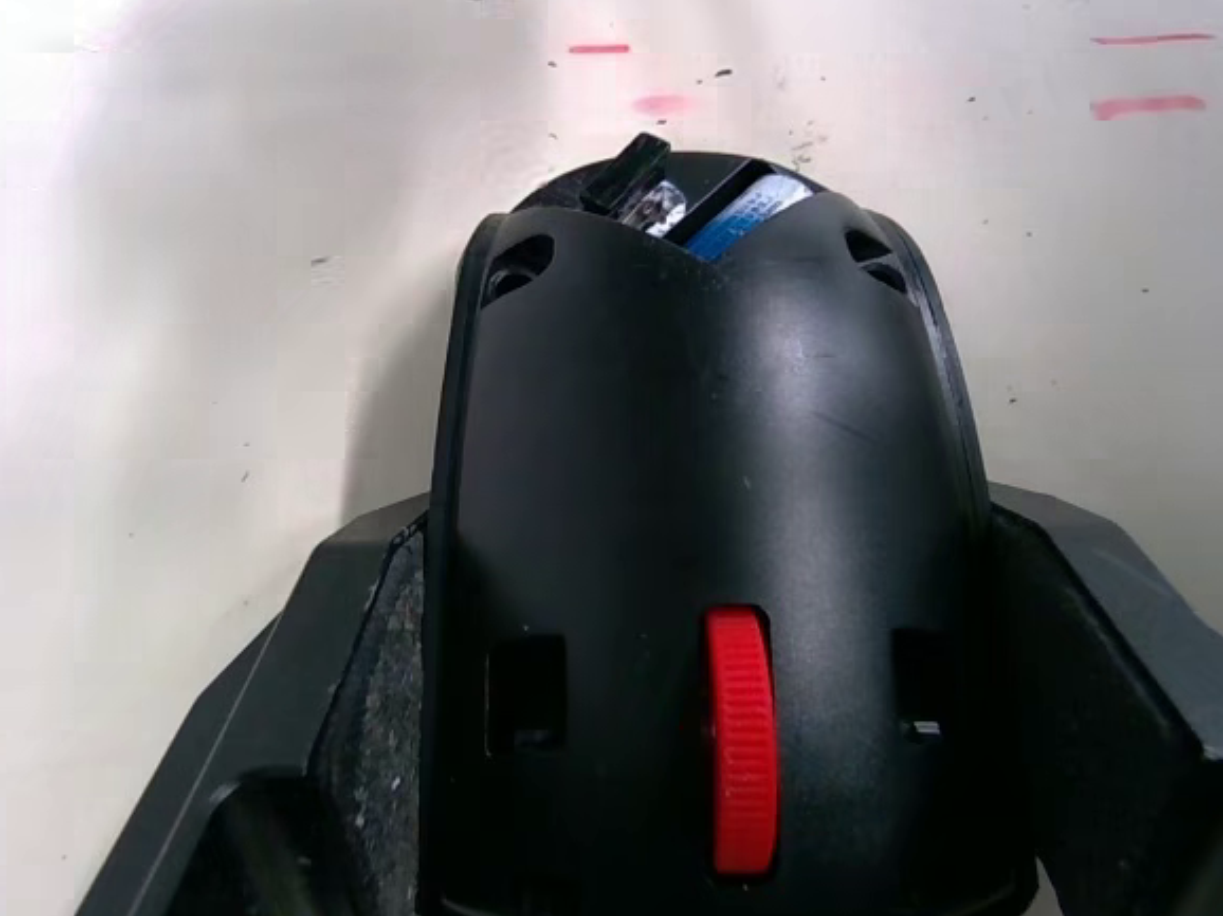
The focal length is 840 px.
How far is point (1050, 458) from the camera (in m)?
0.114
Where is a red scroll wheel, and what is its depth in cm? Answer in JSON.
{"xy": [741, 771], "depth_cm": 6.8}
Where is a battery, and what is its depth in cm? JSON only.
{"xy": [741, 214], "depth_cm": 10.7}
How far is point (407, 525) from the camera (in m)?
0.083
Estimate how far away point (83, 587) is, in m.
0.105
